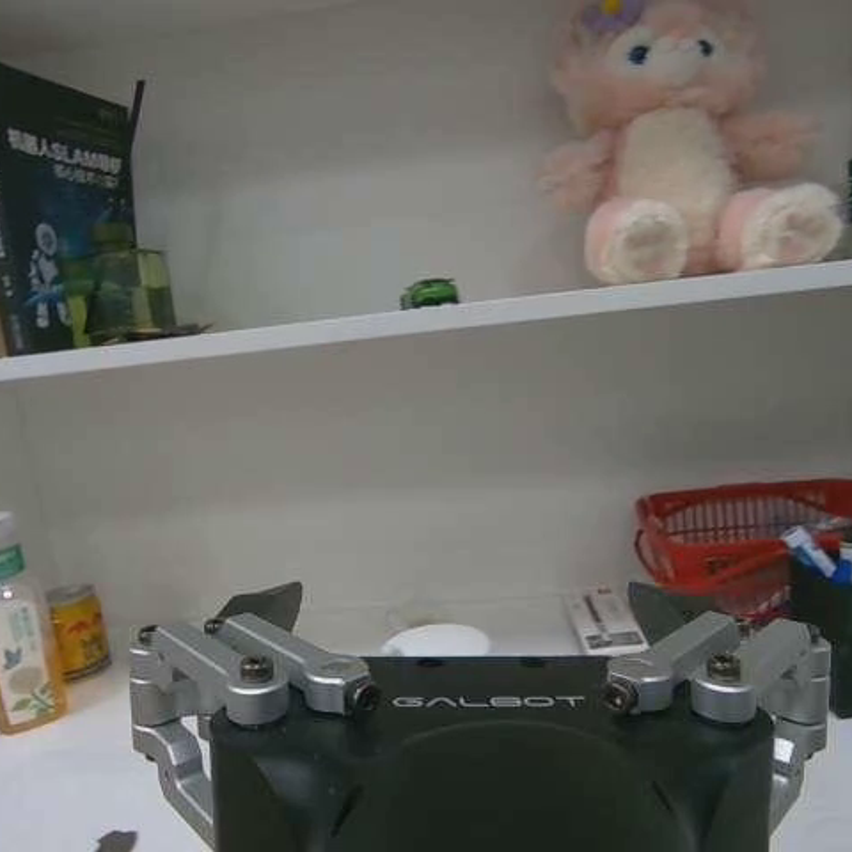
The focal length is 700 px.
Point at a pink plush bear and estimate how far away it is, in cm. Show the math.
Position in the image: (654, 75)
Edges: (561, 147), (802, 120)
Apparent span = sqrt((802 - 561)^2 + (147 - 120)^2) = 243 px
Actual span: about 20.8 cm
Distance from the camera = focal length * actual span / apparent span = 700 * 20.8 / 243 = 59.9 cm
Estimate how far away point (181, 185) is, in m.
0.777
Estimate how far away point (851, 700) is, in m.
0.533
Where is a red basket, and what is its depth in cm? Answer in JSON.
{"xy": [721, 560], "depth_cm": 62.0}
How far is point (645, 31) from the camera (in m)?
0.605
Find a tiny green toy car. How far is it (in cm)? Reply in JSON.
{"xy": [433, 291], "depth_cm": 57.8}
